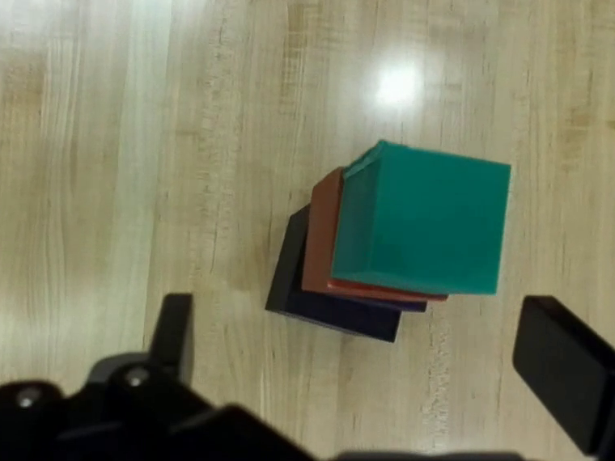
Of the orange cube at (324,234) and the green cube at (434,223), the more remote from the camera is the orange cube.
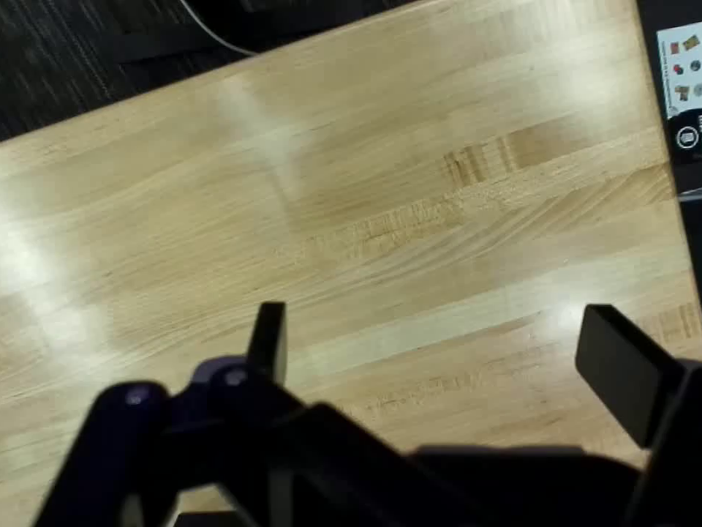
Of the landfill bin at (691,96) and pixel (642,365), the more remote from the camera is the landfill bin at (691,96).
